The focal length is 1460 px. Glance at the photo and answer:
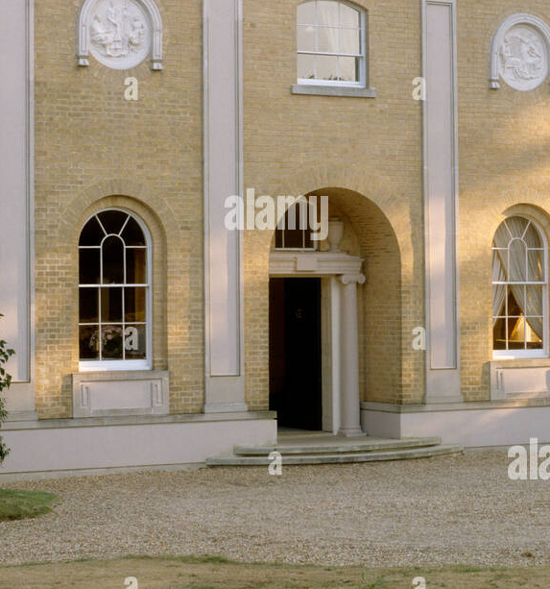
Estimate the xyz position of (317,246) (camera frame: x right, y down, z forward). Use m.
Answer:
(0.68, -0.77, 23.39)

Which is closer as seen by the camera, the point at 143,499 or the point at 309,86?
the point at 143,499

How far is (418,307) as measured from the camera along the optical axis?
23167 millimetres

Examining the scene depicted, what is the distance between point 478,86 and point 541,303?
12.5ft

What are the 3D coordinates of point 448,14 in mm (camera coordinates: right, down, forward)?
(2799, -4501, 23459)

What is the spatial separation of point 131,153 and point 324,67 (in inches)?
142

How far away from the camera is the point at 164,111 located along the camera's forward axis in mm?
21318

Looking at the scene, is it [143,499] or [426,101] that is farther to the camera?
[426,101]

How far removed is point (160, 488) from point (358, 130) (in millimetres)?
6778

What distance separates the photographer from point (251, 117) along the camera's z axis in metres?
22.0

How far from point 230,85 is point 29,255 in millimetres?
4020

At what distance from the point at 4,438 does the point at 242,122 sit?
19.2 feet

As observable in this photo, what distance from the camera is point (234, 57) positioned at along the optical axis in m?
21.8

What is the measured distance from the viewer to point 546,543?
14.0m

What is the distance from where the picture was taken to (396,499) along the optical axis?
59.0 feet

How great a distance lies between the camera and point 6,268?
20218 mm

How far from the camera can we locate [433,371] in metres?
23.3

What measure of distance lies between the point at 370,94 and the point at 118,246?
4.69 meters

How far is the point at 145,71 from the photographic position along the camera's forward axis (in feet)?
69.7

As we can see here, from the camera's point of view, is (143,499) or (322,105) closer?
(143,499)

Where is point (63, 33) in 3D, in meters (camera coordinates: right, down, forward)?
(-3.00, -3.71, 20.67)
